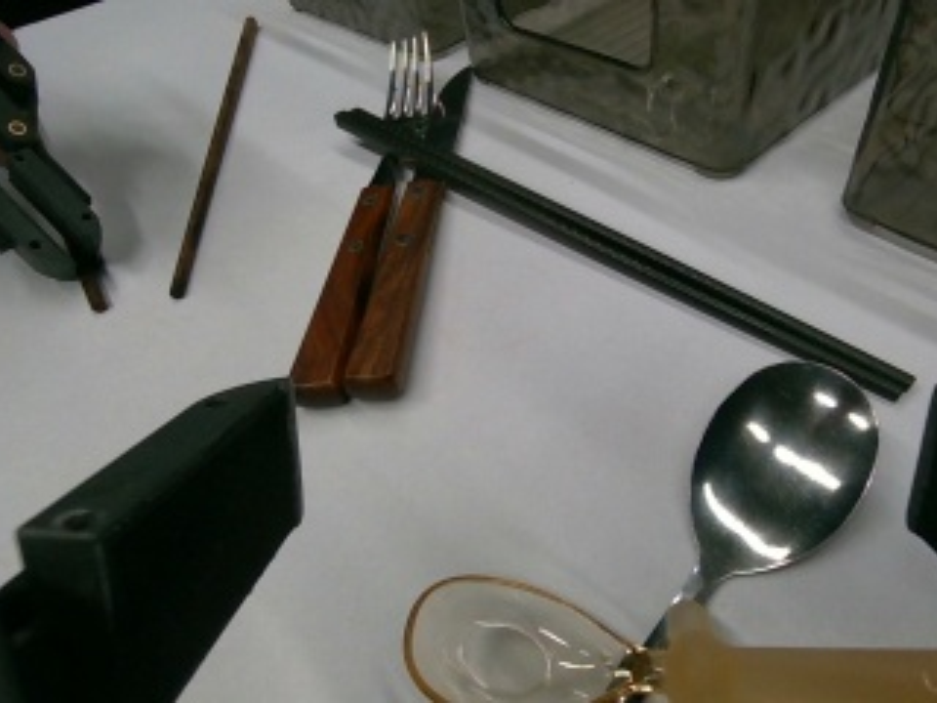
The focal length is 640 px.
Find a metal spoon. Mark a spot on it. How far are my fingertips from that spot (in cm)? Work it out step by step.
Where the fingertips would meet: pixel (588, 389), depth ≈ 11.2 cm
Metal spoon: pixel (780, 470), depth ≈ 14.0 cm
Forward = object depth - fingertip depth = 14.0 - 11.2 = 2.8 cm
Right of the fingertips ≈ 4.5 cm
Down from the fingertips ≈ 2.0 cm
Total distance = √(forward² + right² + down²) = √(2.8² + 4.5² + 2.0²) = 5.7 cm
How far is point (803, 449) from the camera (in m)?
0.14
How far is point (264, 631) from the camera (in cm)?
14.1
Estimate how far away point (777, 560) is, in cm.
13.5
